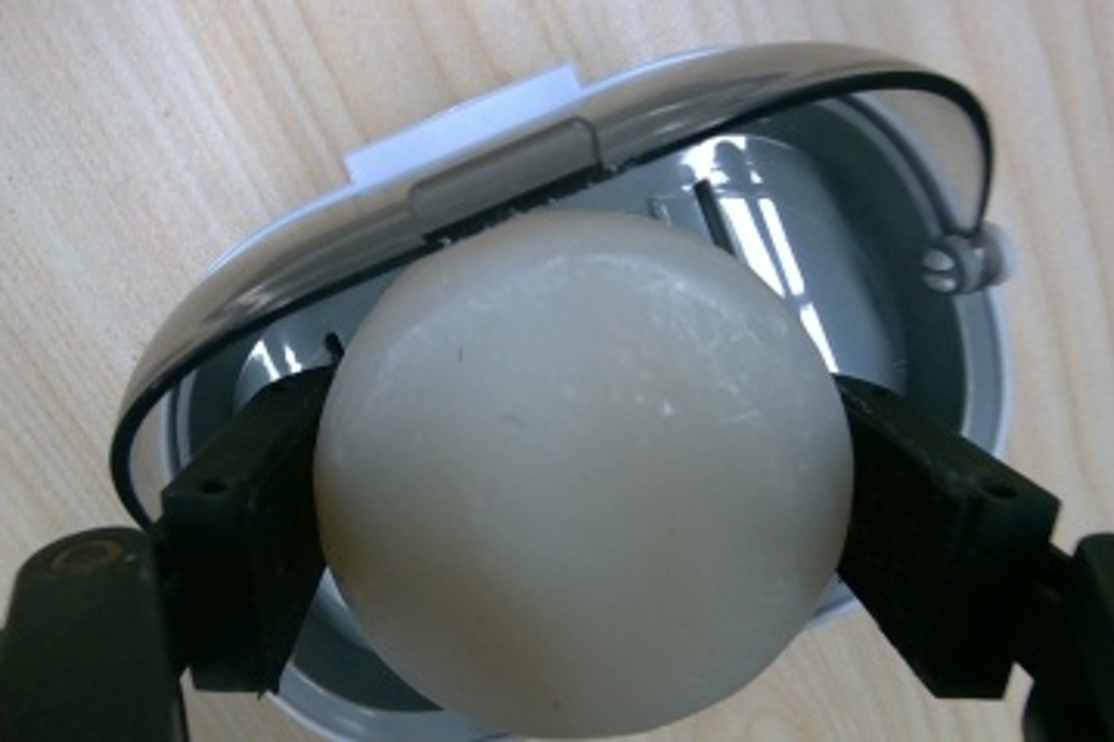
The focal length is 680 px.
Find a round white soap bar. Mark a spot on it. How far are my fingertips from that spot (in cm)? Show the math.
Where the fingertips would meet: at (561, 408), depth ≈ 11.2 cm
Round white soap bar: at (584, 445), depth ≈ 7.3 cm
Ahead = object depth - fingertip depth = 7.3 - 11.2 = -3.9 cm
Right of the fingertips ≈ 0.0 cm
Down from the fingertips ≈ 0.2 cm
Distance = √(ahead² + right² + down²) = √((-3.9)² + 0.0² + 0.2²) = 3.9 cm
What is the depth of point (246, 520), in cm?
6.5
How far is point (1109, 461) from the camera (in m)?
0.17
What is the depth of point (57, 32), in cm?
12.2
